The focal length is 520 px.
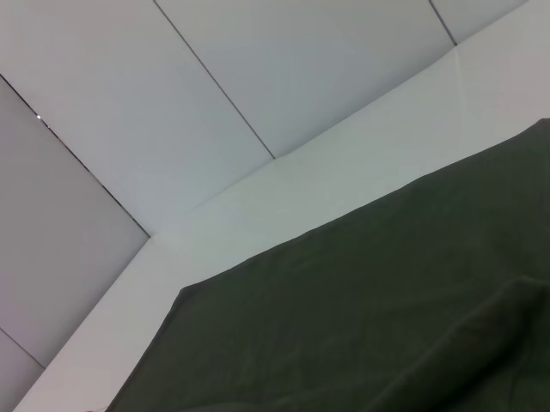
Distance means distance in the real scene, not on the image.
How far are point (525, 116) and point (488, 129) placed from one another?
3.9cm

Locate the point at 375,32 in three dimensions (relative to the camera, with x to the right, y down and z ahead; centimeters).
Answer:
(16.4, -30.0, 89.6)

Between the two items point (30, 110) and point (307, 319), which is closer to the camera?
point (307, 319)

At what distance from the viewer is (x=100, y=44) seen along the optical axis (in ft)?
3.326

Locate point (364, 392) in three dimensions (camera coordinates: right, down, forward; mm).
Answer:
(55, 120, 340)

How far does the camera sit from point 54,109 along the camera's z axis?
1115mm

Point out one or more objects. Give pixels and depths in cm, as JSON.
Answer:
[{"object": "flat shirt", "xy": [361, 317], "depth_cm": 41.1}]

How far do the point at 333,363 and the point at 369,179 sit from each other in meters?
0.304

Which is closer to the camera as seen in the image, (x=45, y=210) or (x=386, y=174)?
(x=386, y=174)

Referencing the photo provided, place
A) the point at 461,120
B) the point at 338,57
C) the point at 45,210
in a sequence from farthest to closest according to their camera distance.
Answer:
the point at 45,210 > the point at 338,57 > the point at 461,120

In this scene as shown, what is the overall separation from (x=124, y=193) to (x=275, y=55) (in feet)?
1.618

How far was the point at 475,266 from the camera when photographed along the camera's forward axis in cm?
37.0

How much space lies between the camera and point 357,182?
663mm

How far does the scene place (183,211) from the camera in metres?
1.194

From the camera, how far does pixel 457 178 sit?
19.41 inches

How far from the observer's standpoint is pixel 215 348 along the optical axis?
537 millimetres

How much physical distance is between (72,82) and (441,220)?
87.9 cm

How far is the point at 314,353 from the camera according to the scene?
16.31 inches
